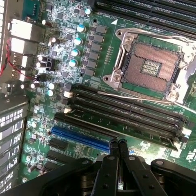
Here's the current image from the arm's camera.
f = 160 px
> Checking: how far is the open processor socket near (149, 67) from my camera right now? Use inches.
7.4 in
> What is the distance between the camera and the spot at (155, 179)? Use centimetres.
7.9 cm
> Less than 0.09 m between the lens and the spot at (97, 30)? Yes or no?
No
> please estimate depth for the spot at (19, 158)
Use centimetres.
25.1 cm
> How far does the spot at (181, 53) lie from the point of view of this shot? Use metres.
0.174 m
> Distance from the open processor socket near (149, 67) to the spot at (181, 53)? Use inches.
1.5 in
